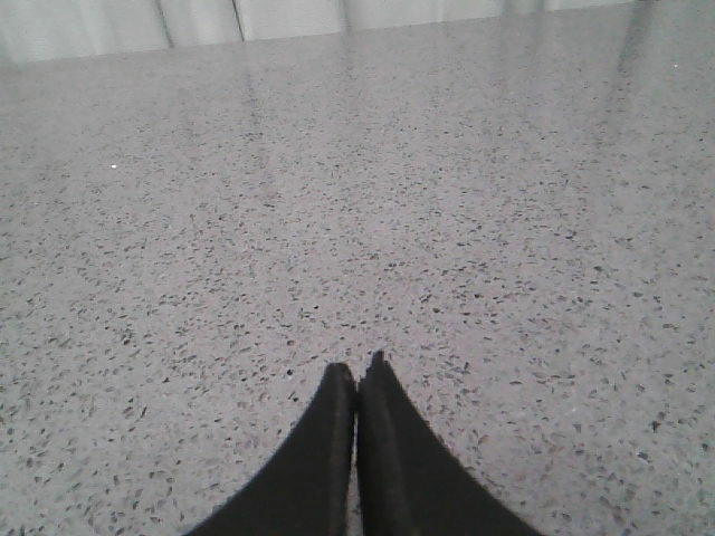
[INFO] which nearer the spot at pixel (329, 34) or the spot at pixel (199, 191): spot at pixel (199, 191)
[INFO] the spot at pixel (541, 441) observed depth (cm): 15
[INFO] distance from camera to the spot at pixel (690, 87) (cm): 36
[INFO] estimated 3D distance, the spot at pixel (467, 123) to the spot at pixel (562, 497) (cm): 25
